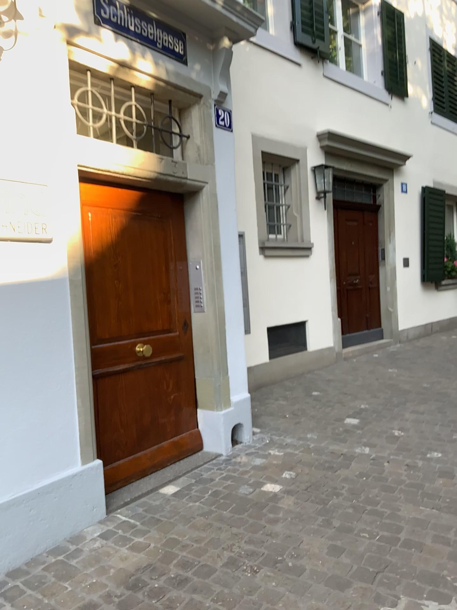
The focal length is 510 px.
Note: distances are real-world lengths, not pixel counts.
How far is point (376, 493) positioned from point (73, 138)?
8.03 ft

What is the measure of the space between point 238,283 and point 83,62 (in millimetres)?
1799

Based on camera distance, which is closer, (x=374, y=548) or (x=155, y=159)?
(x=374, y=548)

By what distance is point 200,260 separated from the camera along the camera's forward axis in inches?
138

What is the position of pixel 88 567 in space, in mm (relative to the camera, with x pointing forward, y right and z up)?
(2199, -603, -1161)

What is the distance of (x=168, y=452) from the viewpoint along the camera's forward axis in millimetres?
3324

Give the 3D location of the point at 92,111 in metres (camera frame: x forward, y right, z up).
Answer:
(3.61, -0.96, 1.32)

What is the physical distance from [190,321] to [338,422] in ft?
4.45

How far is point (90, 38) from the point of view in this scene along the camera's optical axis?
2709 mm

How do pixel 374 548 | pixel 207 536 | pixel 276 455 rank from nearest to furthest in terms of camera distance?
1. pixel 374 548
2. pixel 207 536
3. pixel 276 455

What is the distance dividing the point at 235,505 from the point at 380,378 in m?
2.66

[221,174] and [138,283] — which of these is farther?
[221,174]

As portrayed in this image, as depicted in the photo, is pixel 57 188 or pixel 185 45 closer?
pixel 57 188

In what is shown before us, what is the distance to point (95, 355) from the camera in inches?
117

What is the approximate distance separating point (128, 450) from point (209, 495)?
24.8 inches

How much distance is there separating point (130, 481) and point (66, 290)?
3.98ft

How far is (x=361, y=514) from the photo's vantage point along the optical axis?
97.8 inches

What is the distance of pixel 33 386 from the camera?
7.84 ft

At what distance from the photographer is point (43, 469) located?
2.42 m

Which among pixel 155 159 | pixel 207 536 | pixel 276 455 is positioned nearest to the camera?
pixel 207 536

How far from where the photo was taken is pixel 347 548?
2.22 meters

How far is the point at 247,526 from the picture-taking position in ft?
8.00

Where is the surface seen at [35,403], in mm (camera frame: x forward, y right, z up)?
(2398, -904, -491)
